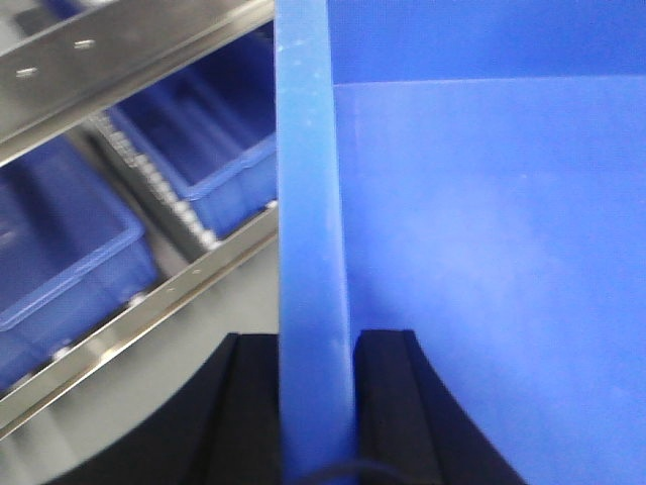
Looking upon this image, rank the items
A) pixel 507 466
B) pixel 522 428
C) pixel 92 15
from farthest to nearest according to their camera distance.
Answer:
pixel 92 15, pixel 522 428, pixel 507 466

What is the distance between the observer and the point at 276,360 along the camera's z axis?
9.9 cm

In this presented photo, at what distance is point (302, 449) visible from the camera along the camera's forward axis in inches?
3.45

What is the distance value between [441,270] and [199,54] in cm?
35.7

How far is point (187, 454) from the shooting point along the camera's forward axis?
2.78 inches

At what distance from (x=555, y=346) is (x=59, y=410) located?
109.6 centimetres

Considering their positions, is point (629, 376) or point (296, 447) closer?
point (296, 447)

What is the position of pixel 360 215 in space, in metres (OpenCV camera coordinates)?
(0.027, -0.004, 0.292)

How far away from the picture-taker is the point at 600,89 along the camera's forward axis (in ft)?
1.09

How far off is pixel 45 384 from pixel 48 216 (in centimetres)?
29.4

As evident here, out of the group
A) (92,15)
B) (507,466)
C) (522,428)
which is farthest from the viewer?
(92,15)

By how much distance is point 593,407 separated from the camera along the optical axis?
0.831 feet

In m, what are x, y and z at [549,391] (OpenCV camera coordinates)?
(0.118, 0.085, 0.254)

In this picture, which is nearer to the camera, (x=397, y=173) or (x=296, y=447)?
(x=296, y=447)

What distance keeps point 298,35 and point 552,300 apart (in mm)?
207

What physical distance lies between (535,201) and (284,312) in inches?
9.49

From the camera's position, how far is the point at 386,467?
7.4 centimetres

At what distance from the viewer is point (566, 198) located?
302 mm

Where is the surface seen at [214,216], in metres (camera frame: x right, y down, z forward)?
(-0.180, -0.010, 0.900)

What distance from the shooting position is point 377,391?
0.297 feet

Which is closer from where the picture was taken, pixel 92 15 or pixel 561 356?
pixel 561 356

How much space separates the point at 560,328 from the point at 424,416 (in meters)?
0.22

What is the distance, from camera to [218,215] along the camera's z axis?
2.963 ft
